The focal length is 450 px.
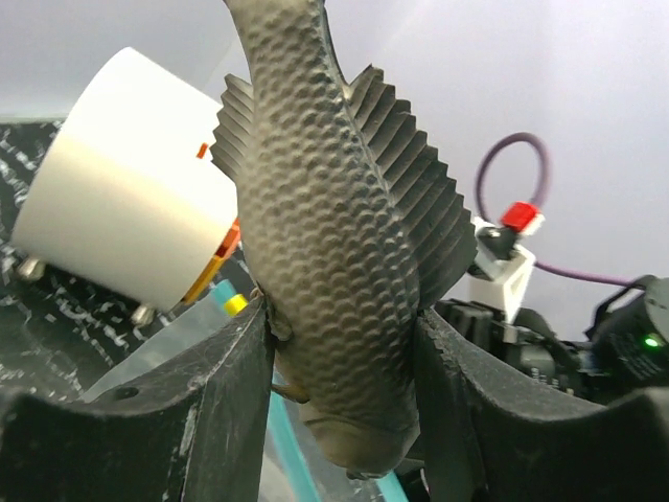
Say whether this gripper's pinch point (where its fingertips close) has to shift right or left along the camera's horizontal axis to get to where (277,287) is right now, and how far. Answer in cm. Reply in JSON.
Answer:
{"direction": "left", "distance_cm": 1.9}

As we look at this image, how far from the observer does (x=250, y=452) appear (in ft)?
0.35

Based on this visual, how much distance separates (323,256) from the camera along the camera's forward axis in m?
0.12

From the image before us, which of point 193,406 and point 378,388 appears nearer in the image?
point 193,406

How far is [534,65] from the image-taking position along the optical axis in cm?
67.9

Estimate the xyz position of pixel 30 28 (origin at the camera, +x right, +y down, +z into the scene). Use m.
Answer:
(-0.385, -0.282, 0.582)

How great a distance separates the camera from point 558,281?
74.6 cm

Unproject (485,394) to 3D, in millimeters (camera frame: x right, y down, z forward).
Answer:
(25, 24, 74)

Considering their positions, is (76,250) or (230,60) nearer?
(76,250)

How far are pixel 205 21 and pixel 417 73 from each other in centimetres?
38.2

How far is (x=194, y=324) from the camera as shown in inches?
24.00

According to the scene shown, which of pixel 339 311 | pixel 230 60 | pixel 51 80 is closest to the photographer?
pixel 339 311

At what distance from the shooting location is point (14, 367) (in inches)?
17.11

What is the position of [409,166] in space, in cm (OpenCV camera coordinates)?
(2.1, -2.3, 12.3)

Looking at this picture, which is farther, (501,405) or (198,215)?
(198,215)

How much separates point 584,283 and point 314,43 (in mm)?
751

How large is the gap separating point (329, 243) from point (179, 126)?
1.200 ft

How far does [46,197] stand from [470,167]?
0.61 m

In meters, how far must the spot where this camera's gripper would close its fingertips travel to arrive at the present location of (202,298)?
0.53

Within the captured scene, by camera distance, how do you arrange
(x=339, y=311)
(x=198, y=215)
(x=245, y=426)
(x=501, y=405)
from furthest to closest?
(x=198, y=215) > (x=339, y=311) > (x=245, y=426) > (x=501, y=405)

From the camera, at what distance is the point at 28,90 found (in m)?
0.65

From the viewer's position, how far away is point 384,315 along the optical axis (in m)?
0.12

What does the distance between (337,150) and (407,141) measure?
21 mm

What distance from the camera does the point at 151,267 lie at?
0.46 metres

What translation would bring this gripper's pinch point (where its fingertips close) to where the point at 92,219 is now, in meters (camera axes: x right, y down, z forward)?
(-0.223, -0.049, 0.268)

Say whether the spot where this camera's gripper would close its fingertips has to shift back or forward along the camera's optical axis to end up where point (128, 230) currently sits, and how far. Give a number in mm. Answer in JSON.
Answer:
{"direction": "forward", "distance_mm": 278}
